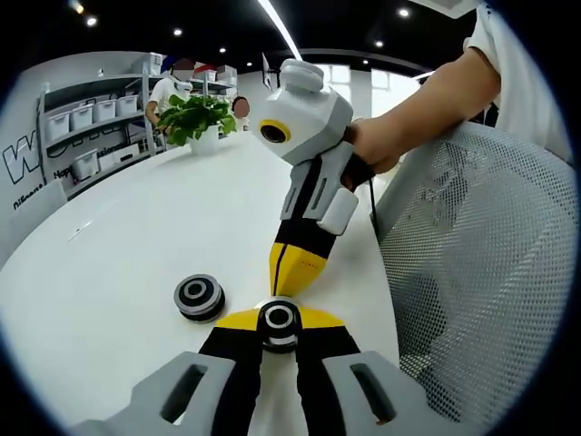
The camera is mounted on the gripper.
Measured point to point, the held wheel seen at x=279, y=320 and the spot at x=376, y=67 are 650.1 centimetres apart.
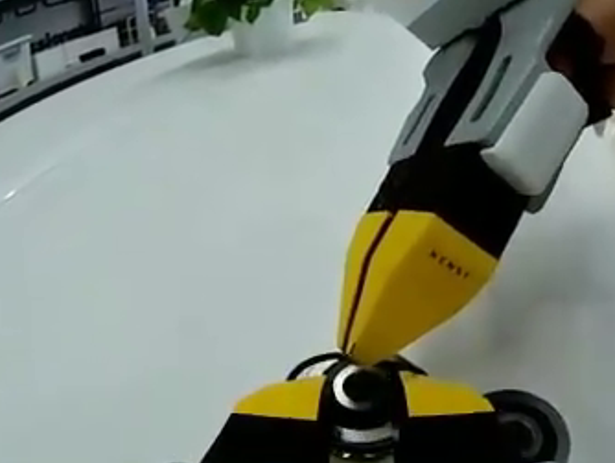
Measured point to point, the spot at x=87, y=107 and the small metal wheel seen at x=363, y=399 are 71.6 centimetres apart.
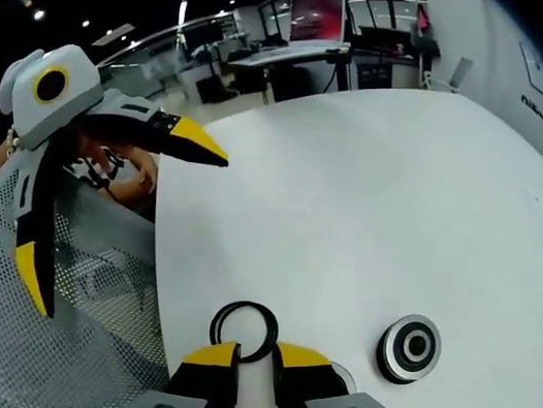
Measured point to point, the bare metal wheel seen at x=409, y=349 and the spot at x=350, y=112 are 39.6 centimetres apart.
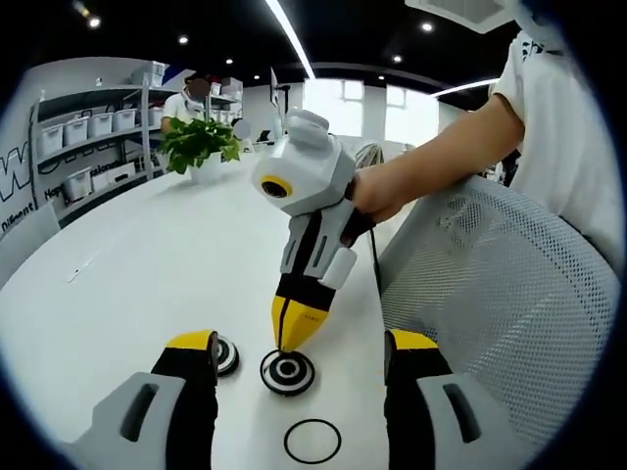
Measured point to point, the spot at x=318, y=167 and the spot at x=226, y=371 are 18.8 centimetres apart.
